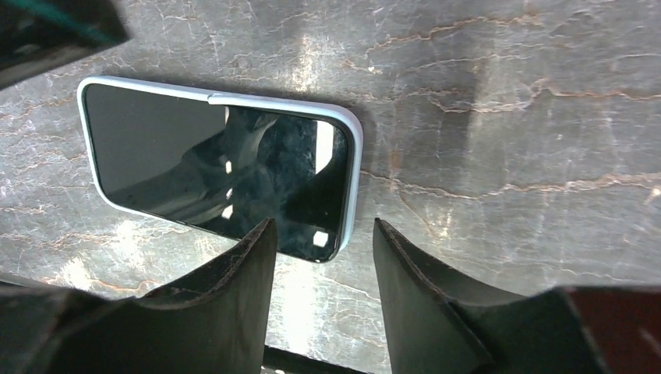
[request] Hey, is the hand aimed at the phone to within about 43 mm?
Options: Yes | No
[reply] No
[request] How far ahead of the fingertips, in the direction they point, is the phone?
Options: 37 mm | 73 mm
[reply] 37 mm
